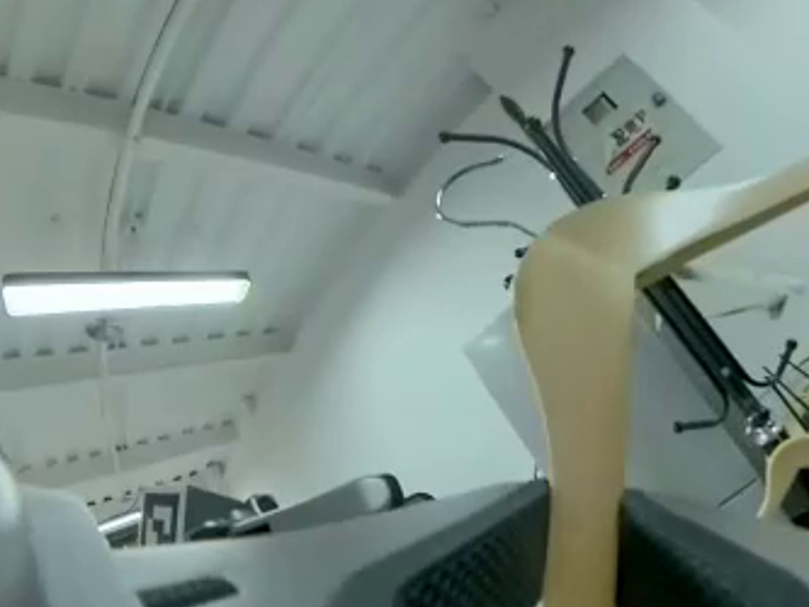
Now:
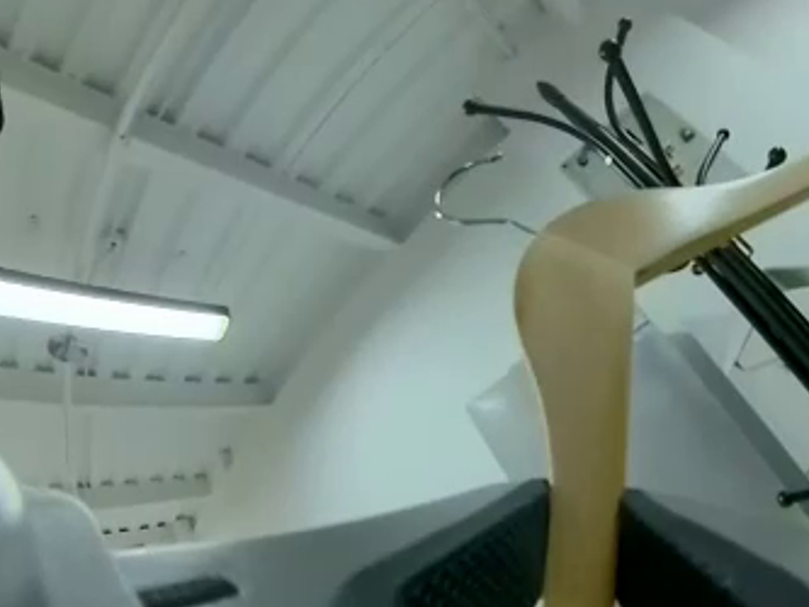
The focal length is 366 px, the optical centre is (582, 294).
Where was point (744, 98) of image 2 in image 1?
[723, 65]
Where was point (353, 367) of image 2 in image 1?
[362, 313]
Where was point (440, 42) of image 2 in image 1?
[424, 7]
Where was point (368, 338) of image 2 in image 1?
[374, 287]
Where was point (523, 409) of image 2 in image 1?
[507, 352]
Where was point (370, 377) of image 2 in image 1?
[378, 322]
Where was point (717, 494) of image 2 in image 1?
[660, 423]
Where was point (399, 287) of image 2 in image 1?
[400, 239]
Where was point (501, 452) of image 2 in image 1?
[491, 387]
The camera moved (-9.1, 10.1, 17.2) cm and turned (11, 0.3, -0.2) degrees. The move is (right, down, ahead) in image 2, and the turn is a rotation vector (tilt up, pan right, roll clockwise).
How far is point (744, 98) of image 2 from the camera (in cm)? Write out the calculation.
Same point in image 1: (723, 65)
Lens distortion: too large to triangulate
Depth ≈ 123.4 cm
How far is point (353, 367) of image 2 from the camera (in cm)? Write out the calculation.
Same point in image 1: (362, 313)
Lens distortion: too large to triangulate
Depth ≈ 192.9 cm
